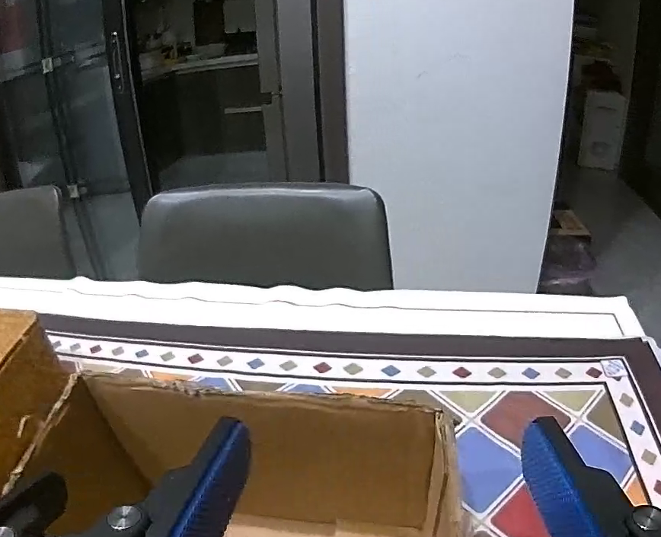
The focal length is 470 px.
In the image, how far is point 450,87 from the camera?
1129 millimetres

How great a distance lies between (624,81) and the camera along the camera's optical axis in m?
2.64

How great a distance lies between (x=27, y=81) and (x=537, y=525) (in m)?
1.96

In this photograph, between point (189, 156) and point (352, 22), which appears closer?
point (352, 22)

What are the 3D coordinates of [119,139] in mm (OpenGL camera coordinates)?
(-729, 445, -1459)

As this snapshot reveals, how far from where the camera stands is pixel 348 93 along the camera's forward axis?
46.71 inches

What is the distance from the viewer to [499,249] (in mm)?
1349

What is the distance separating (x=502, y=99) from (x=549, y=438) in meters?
1.20

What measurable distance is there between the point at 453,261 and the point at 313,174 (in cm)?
51.3

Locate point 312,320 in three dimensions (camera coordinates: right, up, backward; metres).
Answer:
(-0.021, -0.060, -0.547)

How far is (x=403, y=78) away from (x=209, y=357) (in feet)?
3.03

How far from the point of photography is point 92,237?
174.7cm

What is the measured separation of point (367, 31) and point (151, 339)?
0.93 metres

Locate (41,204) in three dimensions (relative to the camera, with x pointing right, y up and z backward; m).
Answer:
(-0.555, 0.127, -0.770)

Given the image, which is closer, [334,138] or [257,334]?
[257,334]

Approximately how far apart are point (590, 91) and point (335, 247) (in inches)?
118.32

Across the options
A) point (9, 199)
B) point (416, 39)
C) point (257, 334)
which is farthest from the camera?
point (416, 39)

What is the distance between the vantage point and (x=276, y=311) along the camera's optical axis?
1.865 feet

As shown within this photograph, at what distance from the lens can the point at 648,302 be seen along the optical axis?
162.9cm

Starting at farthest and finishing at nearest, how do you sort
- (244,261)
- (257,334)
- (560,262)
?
(560,262) > (244,261) > (257,334)

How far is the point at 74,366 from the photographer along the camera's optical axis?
50.3cm

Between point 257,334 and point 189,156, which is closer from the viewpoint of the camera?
point 257,334

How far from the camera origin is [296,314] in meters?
0.56
